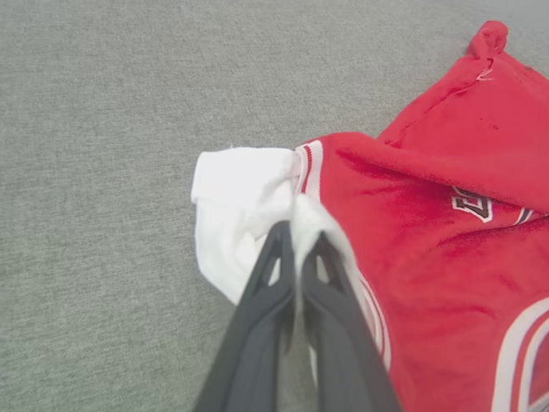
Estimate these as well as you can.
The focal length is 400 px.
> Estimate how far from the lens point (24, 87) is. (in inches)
9.6
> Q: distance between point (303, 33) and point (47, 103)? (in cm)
19.4
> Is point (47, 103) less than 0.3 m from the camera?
Yes
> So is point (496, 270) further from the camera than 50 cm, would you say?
No
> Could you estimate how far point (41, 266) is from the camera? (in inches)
7.3
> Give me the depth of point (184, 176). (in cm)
22.2
